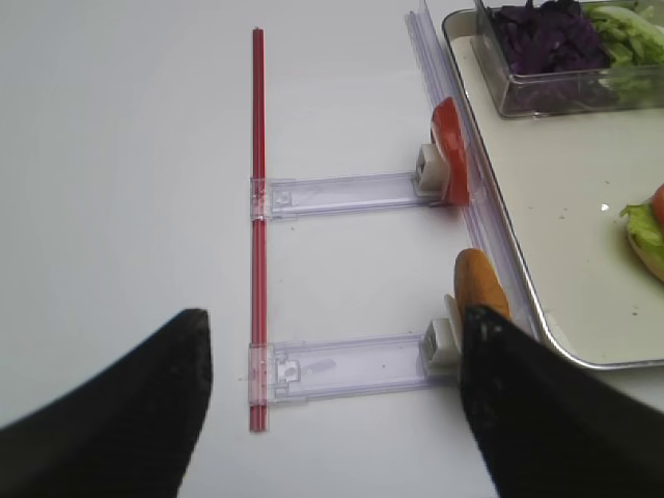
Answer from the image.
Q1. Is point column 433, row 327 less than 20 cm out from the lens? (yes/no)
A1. No.

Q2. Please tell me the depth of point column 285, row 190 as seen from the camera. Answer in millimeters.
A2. 414 mm.

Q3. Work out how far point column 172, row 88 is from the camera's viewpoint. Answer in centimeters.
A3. 48.2 cm.

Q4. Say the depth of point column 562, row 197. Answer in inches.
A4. 16.0 in.

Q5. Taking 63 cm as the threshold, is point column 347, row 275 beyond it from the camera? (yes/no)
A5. No.

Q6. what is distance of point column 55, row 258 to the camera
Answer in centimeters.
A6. 38.1 cm.

